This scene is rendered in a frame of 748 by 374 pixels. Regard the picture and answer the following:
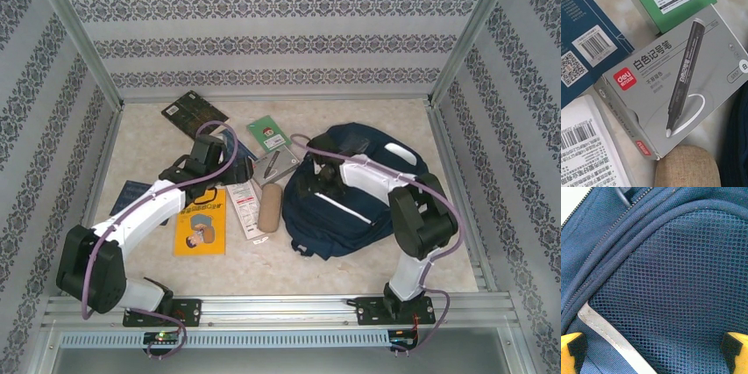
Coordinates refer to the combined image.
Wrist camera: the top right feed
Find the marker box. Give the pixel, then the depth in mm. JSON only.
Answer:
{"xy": [674, 88], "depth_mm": 243}

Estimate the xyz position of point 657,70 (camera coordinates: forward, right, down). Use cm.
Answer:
(24.0, 0.2, -2.0)

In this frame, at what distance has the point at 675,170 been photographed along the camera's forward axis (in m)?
0.23

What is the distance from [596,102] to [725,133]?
0.14m

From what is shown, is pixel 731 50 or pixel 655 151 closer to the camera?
pixel 655 151

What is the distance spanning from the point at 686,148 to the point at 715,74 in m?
0.08

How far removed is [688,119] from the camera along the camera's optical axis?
0.24 metres

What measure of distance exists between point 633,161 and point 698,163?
0.06 meters

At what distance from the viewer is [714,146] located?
290 mm

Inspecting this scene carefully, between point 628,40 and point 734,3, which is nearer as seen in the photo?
point 628,40

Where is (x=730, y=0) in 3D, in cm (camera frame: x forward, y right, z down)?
(35.4, 9.3, -11.6)

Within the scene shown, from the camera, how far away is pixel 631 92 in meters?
0.23

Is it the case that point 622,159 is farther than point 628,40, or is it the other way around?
point 628,40

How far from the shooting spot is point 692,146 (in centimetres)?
24.7

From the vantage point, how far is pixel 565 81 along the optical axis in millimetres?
226

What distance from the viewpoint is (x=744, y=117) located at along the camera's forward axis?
0.933 ft

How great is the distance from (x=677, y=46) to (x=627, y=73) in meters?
0.06

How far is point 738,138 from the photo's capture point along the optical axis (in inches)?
10.69
